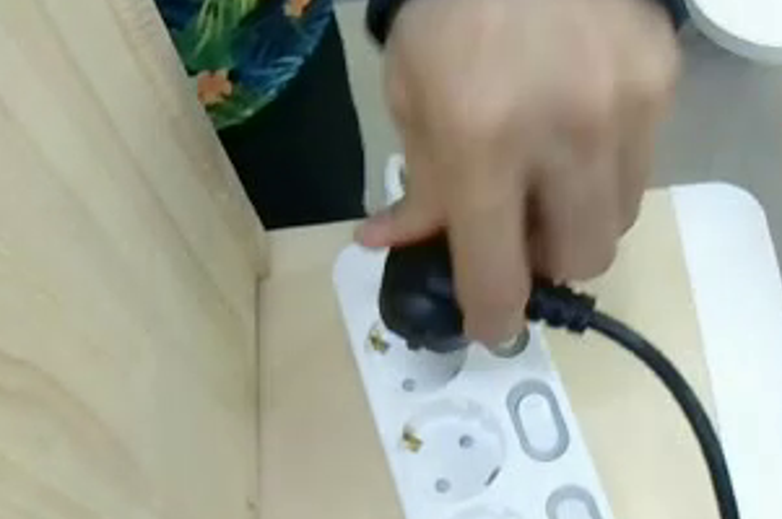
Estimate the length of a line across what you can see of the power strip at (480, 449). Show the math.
Actual size: about 6.7 cm
Edge pixels: (395, 478), (575, 418)
Size in the image = sqrt((575 - 395)^2 + (478 - 418)^2) = 190 px
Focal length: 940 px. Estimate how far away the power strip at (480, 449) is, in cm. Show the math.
Distance from the camera = focal length * actual size / size in the image = 940 * 6.7 / 190 = 33.1 cm
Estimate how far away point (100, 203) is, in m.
0.229
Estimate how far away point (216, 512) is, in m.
0.309
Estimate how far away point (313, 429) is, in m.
0.375
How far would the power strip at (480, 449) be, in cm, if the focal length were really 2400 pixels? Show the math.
Distance from the camera = focal length * actual size / size in the image = 2400 * 6.7 / 190 = 84.6 cm
